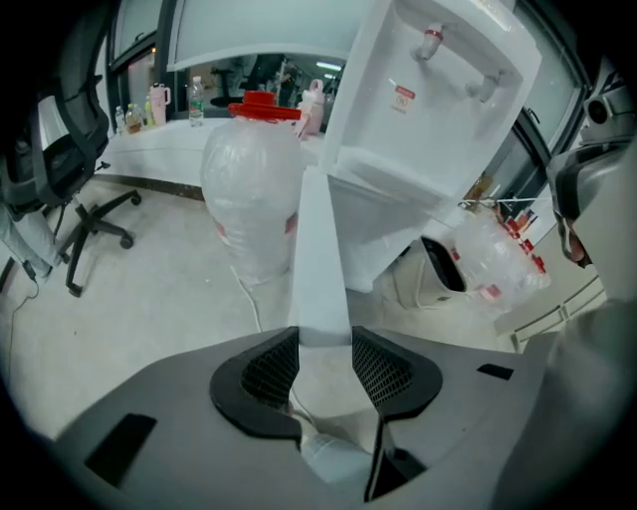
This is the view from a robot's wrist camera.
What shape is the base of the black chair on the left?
Star-shaped, with spreading legs
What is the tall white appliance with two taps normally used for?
Dispensing drinking water
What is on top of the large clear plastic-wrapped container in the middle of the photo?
A red lid or cap
In this picture, how far from the camera is the point at 423,285, in mm? Answer in a sentence.
Relative to the camera, the point at 423,285 sits at a depth of 479 mm.
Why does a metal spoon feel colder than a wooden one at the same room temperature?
Metal conducts heat away from your hand faster than wood does.
please estimate depth for the point at 325,218
[mm] Answer in a sentence.
The distance from the camera to the point at 325,218 is 146 mm.
